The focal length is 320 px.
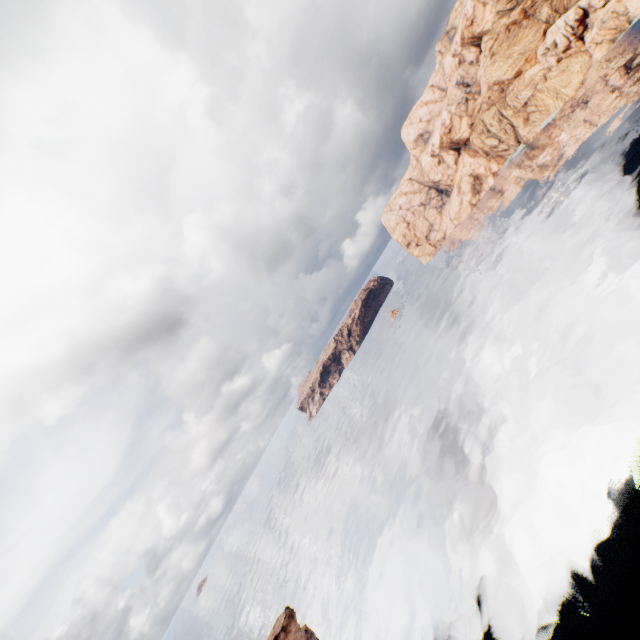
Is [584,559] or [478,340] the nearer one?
[584,559]

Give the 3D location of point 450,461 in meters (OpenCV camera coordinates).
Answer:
(19.28, 20.91, 47.28)

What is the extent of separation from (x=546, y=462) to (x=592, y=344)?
14.0 m

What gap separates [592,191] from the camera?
51750 millimetres

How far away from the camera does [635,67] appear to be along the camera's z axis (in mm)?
61469

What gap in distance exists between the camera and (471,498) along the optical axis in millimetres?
39438

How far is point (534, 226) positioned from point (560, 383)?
40.7 meters

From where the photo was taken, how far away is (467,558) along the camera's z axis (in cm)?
3506

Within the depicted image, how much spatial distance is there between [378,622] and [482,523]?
21.4 metres

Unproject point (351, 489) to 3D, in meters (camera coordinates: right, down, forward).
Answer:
(7.52, 40.45, 76.38)

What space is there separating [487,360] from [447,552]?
28.6m

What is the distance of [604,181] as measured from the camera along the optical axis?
50.2 m

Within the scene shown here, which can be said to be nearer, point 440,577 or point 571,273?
point 440,577

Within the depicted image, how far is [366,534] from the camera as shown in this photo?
58188 mm

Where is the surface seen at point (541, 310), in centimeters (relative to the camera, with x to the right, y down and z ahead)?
(3255, -140, 4703)

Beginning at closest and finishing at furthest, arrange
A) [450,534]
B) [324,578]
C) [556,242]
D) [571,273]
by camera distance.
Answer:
[450,534]
[571,273]
[556,242]
[324,578]

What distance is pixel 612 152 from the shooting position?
52719 millimetres

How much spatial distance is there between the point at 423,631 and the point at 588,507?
75.9ft

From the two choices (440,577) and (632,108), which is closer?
(440,577)

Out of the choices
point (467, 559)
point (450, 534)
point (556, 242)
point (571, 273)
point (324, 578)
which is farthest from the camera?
point (324, 578)

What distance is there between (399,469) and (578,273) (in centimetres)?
4328

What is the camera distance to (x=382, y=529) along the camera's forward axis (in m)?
54.1

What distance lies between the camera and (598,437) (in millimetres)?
29203
